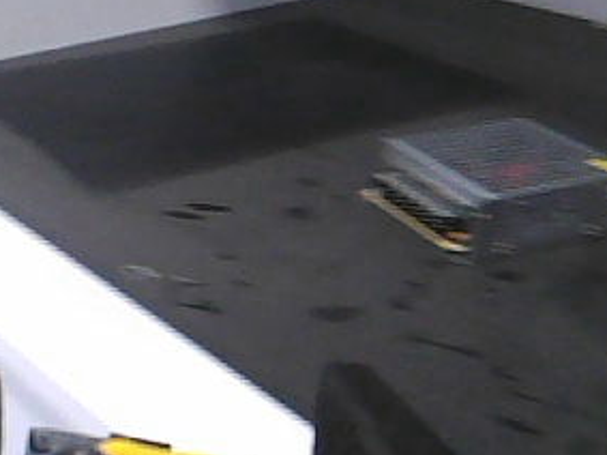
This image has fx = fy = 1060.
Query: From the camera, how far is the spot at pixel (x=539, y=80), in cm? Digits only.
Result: 92.2
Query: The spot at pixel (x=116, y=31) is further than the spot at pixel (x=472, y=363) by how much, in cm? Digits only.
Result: 46.6
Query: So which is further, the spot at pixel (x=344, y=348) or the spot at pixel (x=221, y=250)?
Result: spot at pixel (x=221, y=250)
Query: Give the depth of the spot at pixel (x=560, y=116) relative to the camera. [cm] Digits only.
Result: 83.8
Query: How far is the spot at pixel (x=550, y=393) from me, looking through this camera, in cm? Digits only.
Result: 49.2
